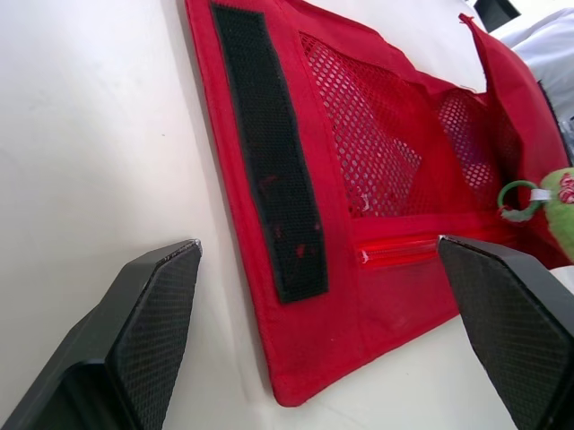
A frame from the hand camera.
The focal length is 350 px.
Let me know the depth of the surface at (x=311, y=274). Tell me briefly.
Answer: About 11.4 centimetres from the camera.
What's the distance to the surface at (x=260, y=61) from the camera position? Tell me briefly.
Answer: Approximately 13.2 centimetres.
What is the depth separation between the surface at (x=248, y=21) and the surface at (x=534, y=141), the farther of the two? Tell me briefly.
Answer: The surface at (x=534, y=141) sits 6.8 centimetres further back.
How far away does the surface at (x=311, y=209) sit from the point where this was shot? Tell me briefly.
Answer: Roughly 12.0 centimetres.
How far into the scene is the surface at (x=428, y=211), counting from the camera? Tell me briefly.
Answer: Close to 17.6 centimetres.
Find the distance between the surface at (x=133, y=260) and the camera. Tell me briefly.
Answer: The camera is 8.5 centimetres from the surface at (x=133, y=260).
